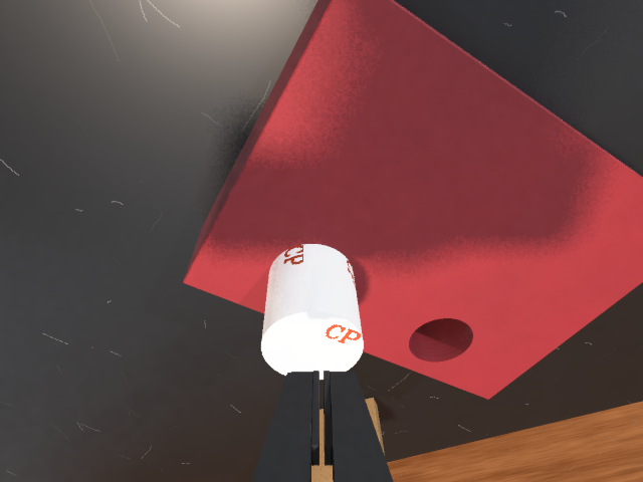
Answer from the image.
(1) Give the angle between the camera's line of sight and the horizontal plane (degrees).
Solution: 55
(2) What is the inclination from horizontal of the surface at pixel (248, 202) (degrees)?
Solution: 0
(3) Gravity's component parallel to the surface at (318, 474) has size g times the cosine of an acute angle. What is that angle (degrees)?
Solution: 0
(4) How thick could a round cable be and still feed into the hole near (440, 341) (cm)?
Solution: 2.9
